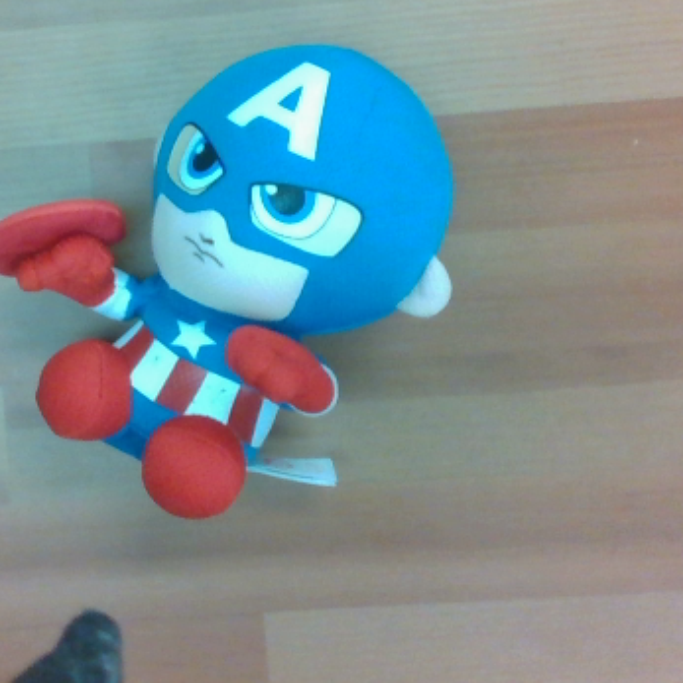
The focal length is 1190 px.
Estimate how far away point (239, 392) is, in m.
0.39
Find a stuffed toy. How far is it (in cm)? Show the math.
Location: (304, 186)
Endpoints: (53, 429), (448, 163)
Apparent span = √((448 − 53)² + (429 − 163)²) = 476 px
Real span ≈ 14.8 cm
Depth = focal length × real span ÷ apparent span = 1190 × 14.8 ÷ 476 = 37.0 cm
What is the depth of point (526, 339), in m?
0.42
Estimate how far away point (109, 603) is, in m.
0.43
